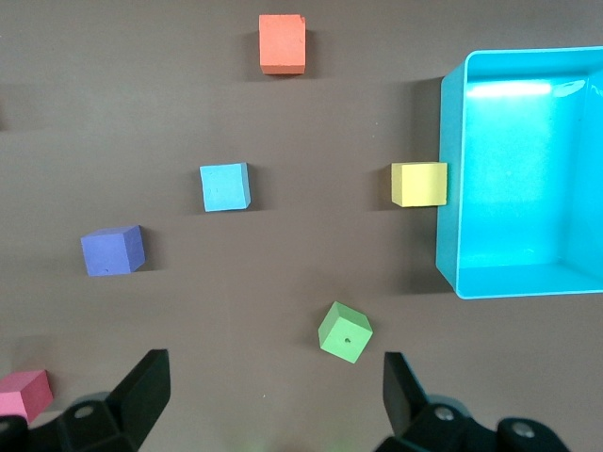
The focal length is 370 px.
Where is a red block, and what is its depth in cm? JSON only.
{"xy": [25, 395], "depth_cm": 56.1}
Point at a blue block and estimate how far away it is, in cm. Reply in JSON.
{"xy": [114, 251], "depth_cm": 52.1}
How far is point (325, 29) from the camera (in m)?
0.521
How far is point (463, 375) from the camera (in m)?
0.643
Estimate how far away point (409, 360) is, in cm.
63.4
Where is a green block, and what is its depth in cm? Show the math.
Pixel: (344, 331)
Opposite edges: (333, 354), (355, 311)
Size in pixels = √((355 - 333)² + (354 - 311)²) = 48 px
Real size ≈ 7.8 cm
Depth = focal length · real size / size in pixels = 370 · 7.8 / 48 = 60.1 cm
